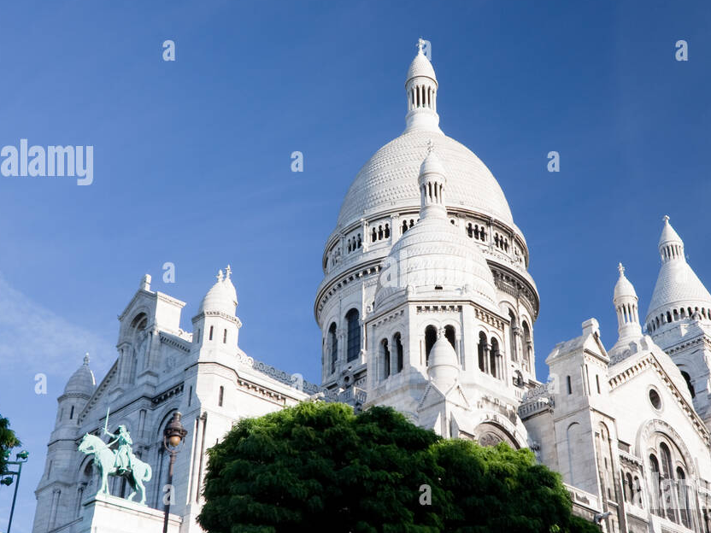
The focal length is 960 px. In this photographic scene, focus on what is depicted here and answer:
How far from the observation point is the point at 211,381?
4279 cm

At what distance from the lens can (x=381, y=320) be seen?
2095 inches

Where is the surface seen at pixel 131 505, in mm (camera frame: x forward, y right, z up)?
(36135, -8341, -8911)

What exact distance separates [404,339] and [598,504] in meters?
13.4

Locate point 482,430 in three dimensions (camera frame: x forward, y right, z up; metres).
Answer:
(44.48, 5.94, -7.71)

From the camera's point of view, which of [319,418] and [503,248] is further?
[503,248]

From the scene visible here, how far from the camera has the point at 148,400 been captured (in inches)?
1812

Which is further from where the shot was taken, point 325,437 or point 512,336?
point 512,336

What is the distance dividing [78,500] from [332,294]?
85.3 ft

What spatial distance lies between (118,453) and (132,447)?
948cm

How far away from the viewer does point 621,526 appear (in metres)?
44.4

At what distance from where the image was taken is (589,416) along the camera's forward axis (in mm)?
45584

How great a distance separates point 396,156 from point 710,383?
2974 centimetres

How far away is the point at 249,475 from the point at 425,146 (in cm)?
5179

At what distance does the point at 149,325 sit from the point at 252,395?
762cm

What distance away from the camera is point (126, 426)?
47.1m

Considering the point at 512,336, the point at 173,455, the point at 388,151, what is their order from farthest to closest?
the point at 388,151 > the point at 512,336 > the point at 173,455

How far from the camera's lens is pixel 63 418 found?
171 ft

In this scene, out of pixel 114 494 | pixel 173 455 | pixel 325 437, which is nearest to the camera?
pixel 173 455

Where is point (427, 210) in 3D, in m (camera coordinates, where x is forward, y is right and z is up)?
(61.76, 4.65, 3.59)

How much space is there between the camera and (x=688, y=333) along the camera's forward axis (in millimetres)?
69646

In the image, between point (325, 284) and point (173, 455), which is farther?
point (325, 284)

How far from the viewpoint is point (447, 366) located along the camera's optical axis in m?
45.6
